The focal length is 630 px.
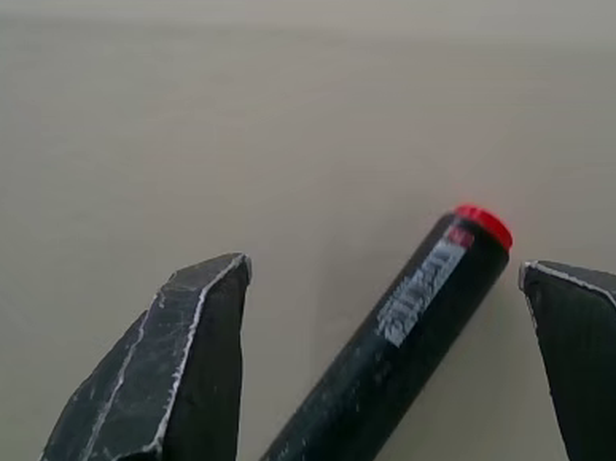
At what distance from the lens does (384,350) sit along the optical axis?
12.7cm

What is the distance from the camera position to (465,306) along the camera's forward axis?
0.430ft

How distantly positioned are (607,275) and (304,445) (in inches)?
2.67

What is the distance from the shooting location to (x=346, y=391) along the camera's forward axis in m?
0.126

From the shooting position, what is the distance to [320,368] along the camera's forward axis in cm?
13.9

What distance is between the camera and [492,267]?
0.134 metres

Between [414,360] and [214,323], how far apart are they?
0.060m

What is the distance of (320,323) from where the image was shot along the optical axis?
0.462ft

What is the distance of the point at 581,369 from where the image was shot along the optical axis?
0.269ft

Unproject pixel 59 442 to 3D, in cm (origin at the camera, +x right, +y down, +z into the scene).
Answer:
(-2.4, 2.1, 6.3)

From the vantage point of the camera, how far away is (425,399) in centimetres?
13.6

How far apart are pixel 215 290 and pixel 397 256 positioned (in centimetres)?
7.1

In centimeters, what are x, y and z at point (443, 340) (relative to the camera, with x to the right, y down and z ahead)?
(2.8, 2.3, 12.9)

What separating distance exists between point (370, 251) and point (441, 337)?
0.027 m

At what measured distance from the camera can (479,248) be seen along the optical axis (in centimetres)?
13.2

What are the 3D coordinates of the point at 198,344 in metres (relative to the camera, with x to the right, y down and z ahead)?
(-0.012, 0.013, 0.072)

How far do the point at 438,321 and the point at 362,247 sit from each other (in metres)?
0.027
